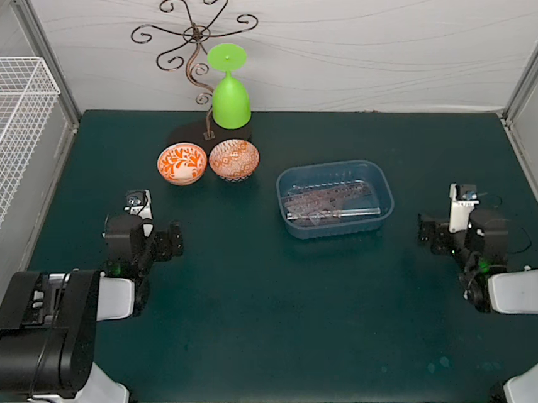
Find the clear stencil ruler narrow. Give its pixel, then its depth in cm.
(301, 197), 105.0 cm
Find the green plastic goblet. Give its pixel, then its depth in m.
(231, 110), 0.955 m
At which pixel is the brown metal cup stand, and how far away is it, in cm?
(170, 62), 87.3 cm
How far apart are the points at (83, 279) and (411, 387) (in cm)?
61.0
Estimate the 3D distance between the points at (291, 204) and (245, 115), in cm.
22.6
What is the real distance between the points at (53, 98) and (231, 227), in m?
0.46
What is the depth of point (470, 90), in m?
1.22
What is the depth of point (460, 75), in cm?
118.9
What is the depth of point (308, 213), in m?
1.02
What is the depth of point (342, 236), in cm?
99.8
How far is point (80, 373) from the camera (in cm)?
47.4
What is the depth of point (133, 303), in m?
0.70
